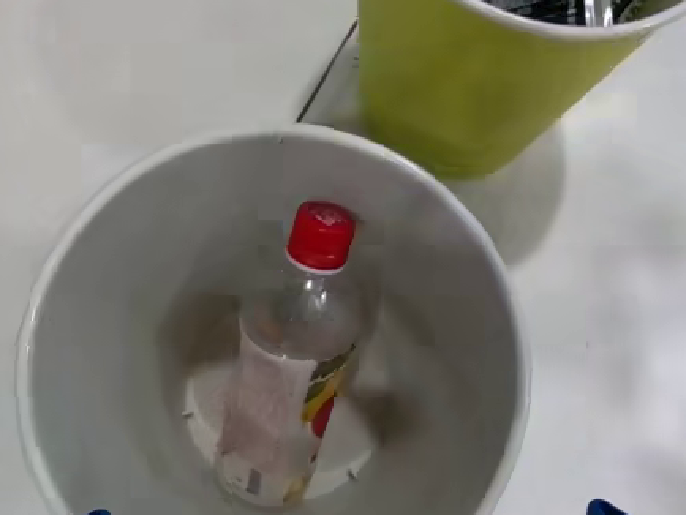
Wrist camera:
- the bottle width across: 6 centimeters
